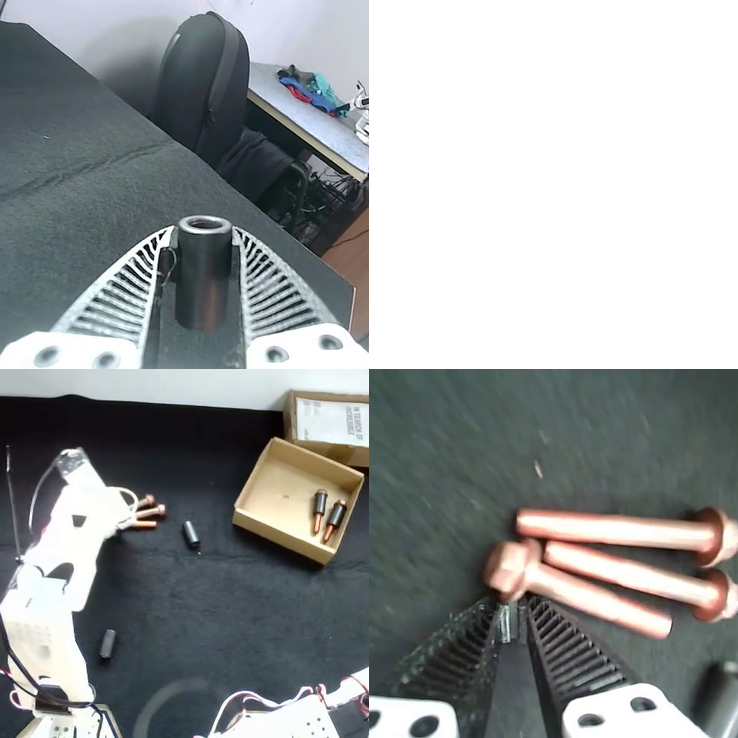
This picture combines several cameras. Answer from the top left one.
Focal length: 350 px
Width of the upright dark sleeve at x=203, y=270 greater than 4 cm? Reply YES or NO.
NO
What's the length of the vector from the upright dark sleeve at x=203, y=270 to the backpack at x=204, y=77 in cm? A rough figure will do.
53
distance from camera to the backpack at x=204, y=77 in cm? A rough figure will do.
61
